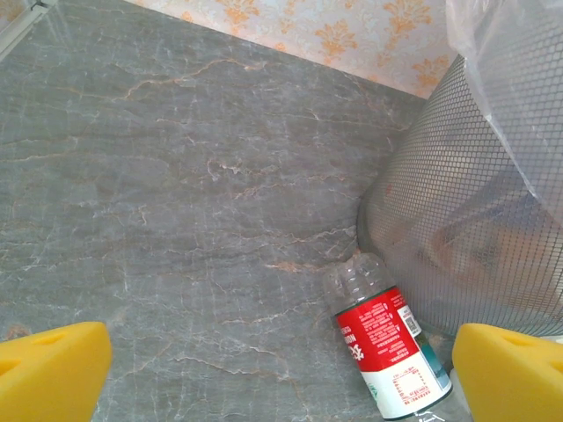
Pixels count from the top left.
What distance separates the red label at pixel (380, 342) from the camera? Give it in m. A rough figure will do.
0.28 m

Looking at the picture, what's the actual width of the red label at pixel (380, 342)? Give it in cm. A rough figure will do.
5 cm

